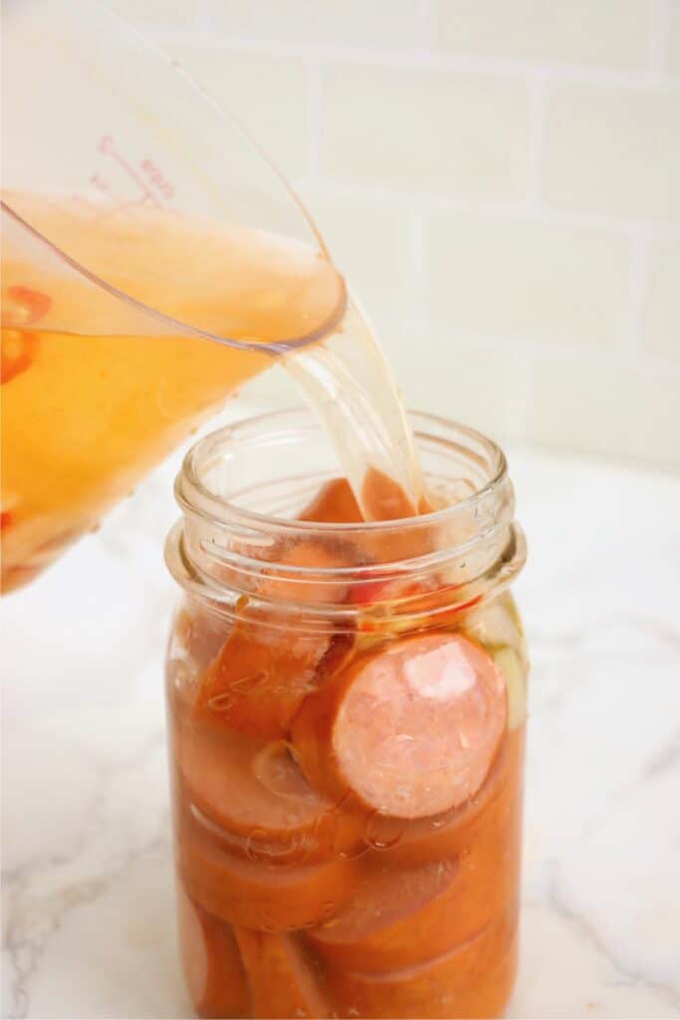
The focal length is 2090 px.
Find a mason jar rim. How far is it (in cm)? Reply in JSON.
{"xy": [376, 550], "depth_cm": 45.7}
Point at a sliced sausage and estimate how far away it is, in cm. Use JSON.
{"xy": [406, 726], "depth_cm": 45.8}
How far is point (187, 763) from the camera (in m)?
0.475
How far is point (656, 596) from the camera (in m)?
0.667
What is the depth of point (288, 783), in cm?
45.9
